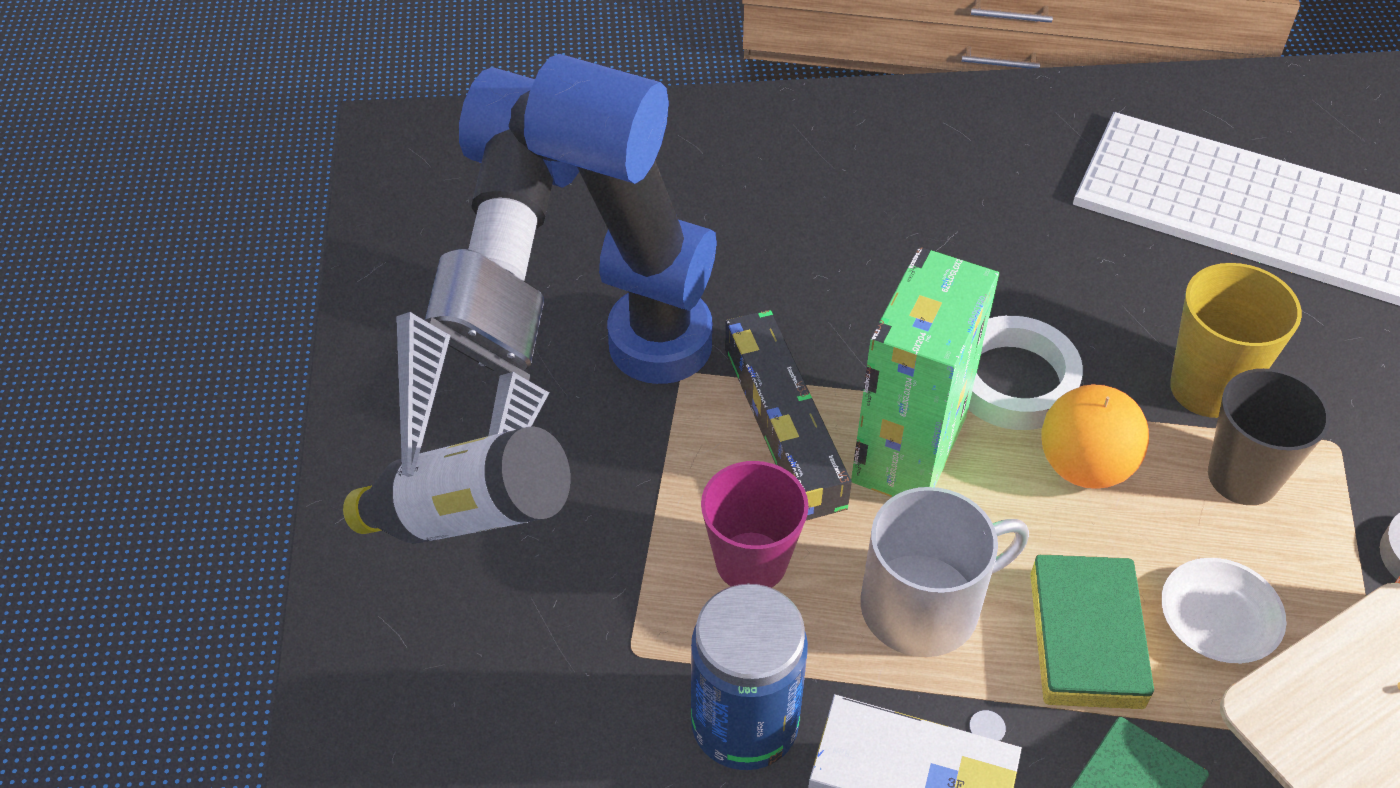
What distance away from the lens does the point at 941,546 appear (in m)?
1.121

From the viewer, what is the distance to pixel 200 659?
6.535ft

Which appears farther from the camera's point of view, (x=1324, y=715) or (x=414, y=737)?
(x=414, y=737)

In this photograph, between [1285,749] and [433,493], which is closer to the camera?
[433,493]

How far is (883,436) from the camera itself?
112.5 cm

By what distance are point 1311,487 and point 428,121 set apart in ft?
2.820

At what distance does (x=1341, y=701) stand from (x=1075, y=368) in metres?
0.350

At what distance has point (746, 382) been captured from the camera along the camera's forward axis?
1.224 metres

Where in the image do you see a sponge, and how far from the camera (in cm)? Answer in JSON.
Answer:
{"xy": [1090, 632], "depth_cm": 107.1}

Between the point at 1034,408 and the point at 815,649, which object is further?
the point at 1034,408

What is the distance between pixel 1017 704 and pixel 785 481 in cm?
22.7

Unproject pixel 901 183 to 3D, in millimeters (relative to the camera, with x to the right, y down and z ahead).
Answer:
(188, -196, 1404)

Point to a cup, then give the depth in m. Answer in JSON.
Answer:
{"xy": [753, 519], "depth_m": 1.140}

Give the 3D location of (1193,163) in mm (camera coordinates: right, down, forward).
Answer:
(458, -214, 1399)

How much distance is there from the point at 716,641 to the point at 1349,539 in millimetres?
530

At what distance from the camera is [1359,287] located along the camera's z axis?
4.301ft

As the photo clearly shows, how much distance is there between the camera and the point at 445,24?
2850 millimetres

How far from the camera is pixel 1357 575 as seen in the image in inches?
44.61

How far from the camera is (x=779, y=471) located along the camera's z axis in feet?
3.606
